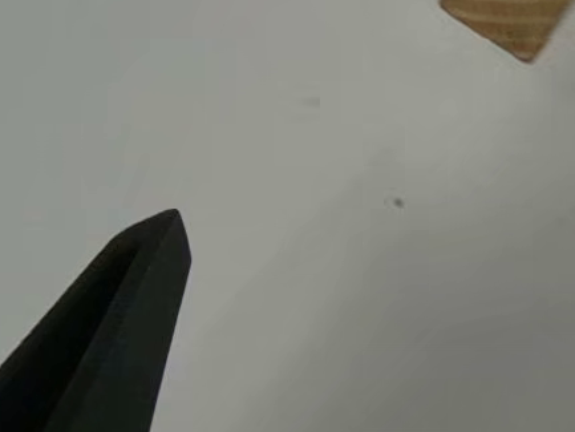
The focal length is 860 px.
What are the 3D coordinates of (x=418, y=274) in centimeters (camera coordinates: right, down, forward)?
(3.1, 1.4, 20.0)

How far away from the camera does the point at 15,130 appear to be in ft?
0.74

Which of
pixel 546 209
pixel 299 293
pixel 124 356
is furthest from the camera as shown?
pixel 299 293

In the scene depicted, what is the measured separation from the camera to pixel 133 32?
0.21 meters

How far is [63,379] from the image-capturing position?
3.84 inches

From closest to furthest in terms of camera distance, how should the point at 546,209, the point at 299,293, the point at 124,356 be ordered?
the point at 124,356, the point at 546,209, the point at 299,293

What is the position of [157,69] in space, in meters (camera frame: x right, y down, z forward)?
(-0.029, -0.034, 0.211)

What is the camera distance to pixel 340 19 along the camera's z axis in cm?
19.6

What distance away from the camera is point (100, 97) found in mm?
217

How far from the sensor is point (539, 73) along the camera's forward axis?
0.608 feet

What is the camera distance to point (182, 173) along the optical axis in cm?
21.4

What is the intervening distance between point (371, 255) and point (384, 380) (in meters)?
0.03

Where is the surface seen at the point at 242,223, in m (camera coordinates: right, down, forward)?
(-0.010, 0.002, 0.211)

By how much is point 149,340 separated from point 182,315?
0.11m

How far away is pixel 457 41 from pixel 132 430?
4.80 inches

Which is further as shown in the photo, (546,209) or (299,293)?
(299,293)

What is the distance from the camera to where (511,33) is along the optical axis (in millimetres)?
180

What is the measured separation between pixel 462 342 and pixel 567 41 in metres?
0.07

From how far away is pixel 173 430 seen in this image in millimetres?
226

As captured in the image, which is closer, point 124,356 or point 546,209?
point 124,356
